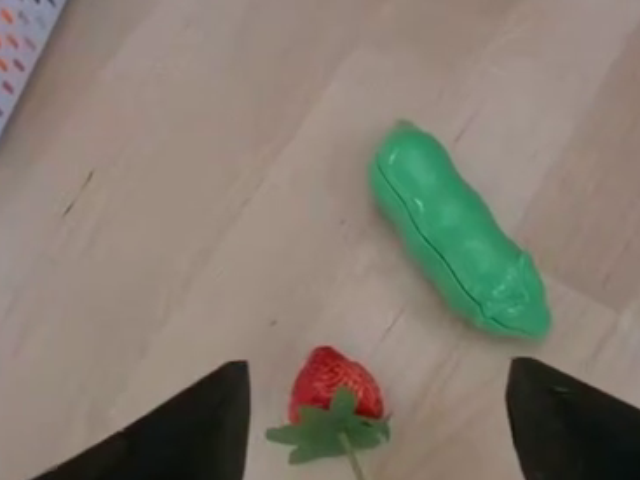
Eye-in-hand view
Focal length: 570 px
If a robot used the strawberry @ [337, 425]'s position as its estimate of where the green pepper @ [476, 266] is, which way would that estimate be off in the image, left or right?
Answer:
Left.
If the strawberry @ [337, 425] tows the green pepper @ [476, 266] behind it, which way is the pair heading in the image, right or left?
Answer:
Left.
